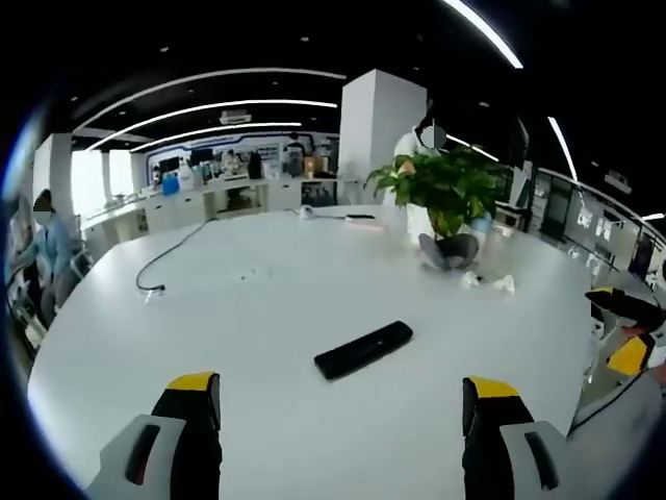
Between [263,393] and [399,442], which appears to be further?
[263,393]

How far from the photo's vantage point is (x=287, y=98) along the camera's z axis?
12.294 ft

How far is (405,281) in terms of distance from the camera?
1.526 ft

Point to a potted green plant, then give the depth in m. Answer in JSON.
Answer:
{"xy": [447, 203], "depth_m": 0.503}

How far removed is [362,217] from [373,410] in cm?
78.7

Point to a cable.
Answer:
[167,251]

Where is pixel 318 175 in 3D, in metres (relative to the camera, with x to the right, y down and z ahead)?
(-0.369, -1.312, 2.895)

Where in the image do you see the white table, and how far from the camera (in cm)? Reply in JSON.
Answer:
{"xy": [260, 302], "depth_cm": 37.7}

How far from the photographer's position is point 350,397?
0.225 m

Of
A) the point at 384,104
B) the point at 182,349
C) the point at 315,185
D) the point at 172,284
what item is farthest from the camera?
the point at 315,185

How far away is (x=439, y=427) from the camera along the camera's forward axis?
18.2cm

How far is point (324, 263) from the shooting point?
52.6 cm

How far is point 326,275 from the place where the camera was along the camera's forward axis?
475 mm

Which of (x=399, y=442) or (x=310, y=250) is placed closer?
(x=399, y=442)

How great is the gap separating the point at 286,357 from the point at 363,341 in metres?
0.109

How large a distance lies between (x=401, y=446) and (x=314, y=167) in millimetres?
3130

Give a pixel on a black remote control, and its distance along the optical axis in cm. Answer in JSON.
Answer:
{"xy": [363, 349], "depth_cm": 28.2}

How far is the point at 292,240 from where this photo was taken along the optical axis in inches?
25.93

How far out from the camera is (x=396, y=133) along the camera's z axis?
267.8 cm

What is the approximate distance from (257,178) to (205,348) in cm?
336.2

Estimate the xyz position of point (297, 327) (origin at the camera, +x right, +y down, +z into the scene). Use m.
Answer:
(-0.075, 0.091, 0.328)
